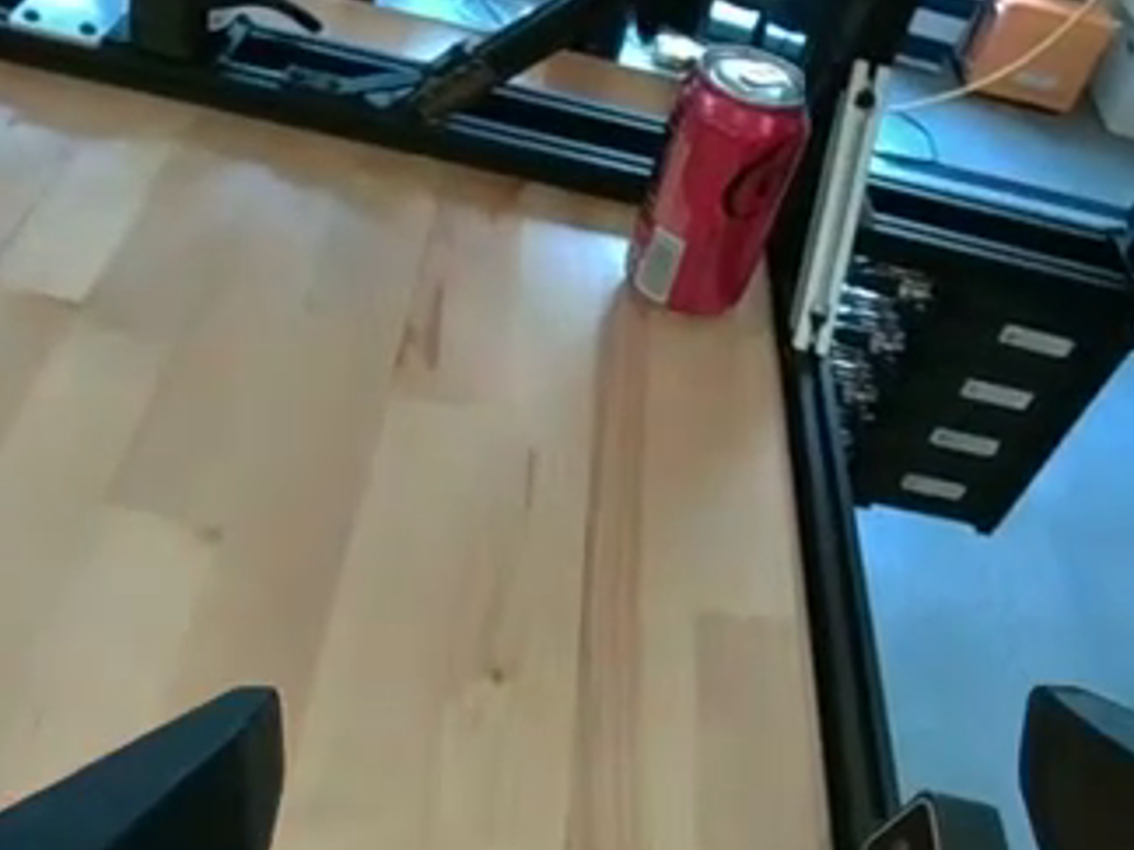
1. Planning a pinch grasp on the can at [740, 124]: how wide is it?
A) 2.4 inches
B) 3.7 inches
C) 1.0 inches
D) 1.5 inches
A) 2.4 inches
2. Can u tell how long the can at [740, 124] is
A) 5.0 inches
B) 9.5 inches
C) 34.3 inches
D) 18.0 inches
A) 5.0 inches
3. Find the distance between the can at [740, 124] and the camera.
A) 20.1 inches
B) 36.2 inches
A) 20.1 inches
